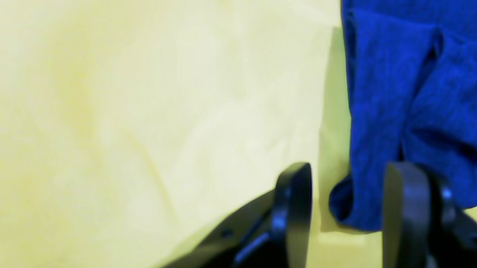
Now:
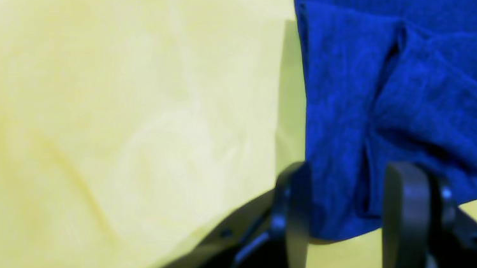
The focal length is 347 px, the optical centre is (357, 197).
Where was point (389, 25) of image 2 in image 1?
[427, 32]
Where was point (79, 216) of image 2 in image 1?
[149, 199]
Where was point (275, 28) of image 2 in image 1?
[324, 34]
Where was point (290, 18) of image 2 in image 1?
[336, 25]
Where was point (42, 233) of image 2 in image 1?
[117, 213]
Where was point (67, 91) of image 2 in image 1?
[143, 87]
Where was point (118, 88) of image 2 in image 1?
[185, 86]
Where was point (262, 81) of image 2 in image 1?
[310, 82]
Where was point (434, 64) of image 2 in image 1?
[468, 69]
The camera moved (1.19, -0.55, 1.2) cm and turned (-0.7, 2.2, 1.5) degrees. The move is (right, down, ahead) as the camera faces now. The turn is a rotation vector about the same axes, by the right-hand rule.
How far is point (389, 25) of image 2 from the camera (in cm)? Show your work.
Same point in image 1: (427, 32)
Lens distortion: small
Without the rotation = (427, 32) rotated by (0.7, -2.2, -1.5) degrees = (409, 26)
Shift in x = 409 - 389 = 20 px
Pixels from centre = 409 - 357 = 52 px
Depth = (focal length × move right - pixels from centre × move ahead) / shift = (347 × 1.19 - 52 × 1.2) / 20 = (412.93 - 62.4) / 20 = 350.53 / 20 = 17.5 cm
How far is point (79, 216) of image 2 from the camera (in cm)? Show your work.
Same point in image 1: (149, 199)
Lens distortion: small
Without the rotation = (149, 199) rotated by (0.7, -2.2, -1.5) degrees = (131, 201)
Shift in x = 131 - 79 = 52 px
Pixels from centre = 131 - 357 = -226 px
Depth = (focal length × move right - pixels from centre × move ahead) / shift = (347 × 1.19 - (-226) × 1.2) / 52 = (412.93 - (-271.2)) / 52 = 684.13 / 52 = 13.2 cm
